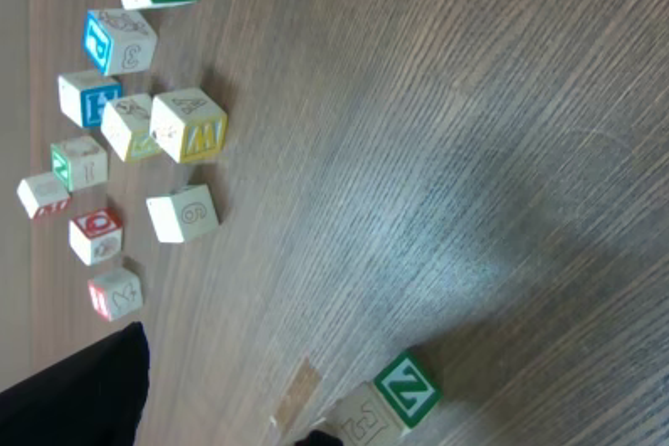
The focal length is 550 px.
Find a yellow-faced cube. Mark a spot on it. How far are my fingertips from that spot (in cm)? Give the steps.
Where the fingertips would meet: at (410, 359), depth ~ 9.5 cm
Yellow-faced cube: at (187, 127), depth ~ 30.5 cm
Forward = object depth - fingertip depth = 30.5 - 9.5 = 21.0 cm
Right of the fingertips ~ -12.5 cm
Down from the fingertips ~ -5.3 cm
Straight-line distance = sqrt(forward**2 + right**2 + down**2) = sqrt(21.0**2 + (-12.5)**2 + (-5.3)**2) = 25.0 cm
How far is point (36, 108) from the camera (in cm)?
50.5
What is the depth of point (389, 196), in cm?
26.5
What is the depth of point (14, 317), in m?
0.692
